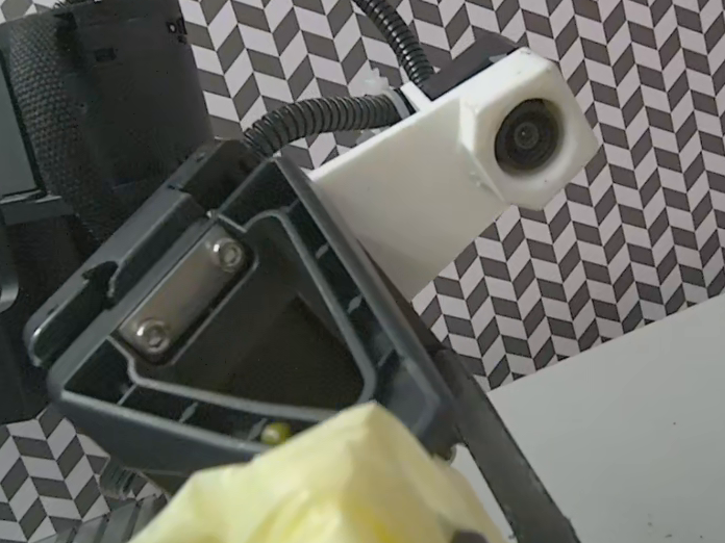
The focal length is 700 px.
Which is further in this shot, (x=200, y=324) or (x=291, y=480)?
(x=200, y=324)

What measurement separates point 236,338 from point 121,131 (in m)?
0.082

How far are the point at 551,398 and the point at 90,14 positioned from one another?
0.509 m

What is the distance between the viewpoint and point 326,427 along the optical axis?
92mm

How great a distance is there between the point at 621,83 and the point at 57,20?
1.914ft

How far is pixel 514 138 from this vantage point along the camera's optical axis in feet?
0.578

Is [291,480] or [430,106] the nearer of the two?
[291,480]

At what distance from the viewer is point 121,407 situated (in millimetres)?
146

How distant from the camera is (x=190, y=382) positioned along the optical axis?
0.153 m

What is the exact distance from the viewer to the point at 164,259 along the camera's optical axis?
0.156 m

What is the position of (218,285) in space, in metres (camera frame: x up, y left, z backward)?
(-0.002, 0.030, -0.156)

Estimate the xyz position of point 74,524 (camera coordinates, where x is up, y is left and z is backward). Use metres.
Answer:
(-0.222, 0.271, -0.719)

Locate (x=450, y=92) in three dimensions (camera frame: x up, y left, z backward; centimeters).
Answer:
(4.5, -2.4, -17.8)

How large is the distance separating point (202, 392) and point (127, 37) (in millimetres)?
115

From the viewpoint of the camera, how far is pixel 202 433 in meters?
0.139

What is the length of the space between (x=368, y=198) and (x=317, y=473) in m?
0.100

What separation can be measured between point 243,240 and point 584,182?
1.923 feet

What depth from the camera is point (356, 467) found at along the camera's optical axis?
0.085 meters

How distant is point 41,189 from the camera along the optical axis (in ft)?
0.695

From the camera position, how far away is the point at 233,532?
0.082 meters
